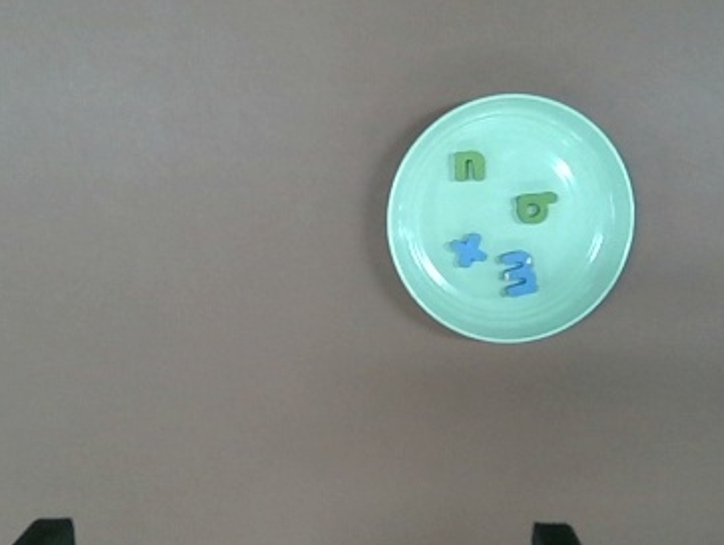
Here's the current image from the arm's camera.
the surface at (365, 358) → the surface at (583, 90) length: 0.287 m
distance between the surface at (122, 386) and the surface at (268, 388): 0.124 m
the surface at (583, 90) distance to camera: 0.638 m
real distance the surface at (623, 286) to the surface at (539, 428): 0.142 m
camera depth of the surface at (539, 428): 0.674 m
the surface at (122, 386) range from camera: 0.657 m
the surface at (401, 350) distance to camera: 0.661 m
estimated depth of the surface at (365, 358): 0.661 m
